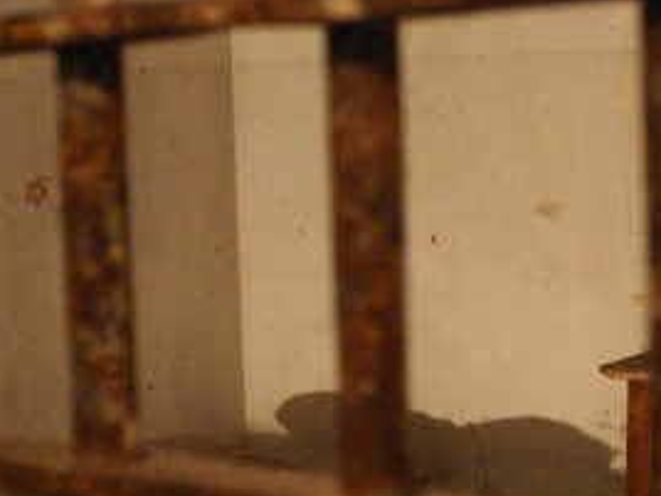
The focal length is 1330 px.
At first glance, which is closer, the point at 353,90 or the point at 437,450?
the point at 353,90

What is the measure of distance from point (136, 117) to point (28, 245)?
395 millimetres

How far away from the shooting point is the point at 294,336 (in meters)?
3.04

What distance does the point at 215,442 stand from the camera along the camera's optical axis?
2876 mm

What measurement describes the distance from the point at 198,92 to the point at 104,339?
7.76 ft

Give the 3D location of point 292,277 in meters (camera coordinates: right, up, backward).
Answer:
(-0.09, -0.07, -3.02)

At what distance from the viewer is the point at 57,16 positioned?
62 centimetres

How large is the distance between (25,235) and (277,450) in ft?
2.73

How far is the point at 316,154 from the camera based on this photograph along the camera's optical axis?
291 cm

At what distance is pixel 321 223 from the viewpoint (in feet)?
9.71

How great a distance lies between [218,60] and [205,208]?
0.34m

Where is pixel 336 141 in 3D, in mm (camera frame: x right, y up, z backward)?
(3, 46, -571)

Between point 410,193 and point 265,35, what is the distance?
0.50 metres

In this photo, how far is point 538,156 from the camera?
2649 millimetres

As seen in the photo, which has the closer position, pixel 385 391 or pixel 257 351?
pixel 385 391

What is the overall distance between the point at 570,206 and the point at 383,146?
2.10m

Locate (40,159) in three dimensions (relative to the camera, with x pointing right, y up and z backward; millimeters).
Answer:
(-574, 177, -2634)

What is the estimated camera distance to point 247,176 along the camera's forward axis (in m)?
3.07

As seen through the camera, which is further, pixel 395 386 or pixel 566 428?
pixel 566 428

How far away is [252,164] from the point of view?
3.05 metres

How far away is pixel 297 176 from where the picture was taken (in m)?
2.99
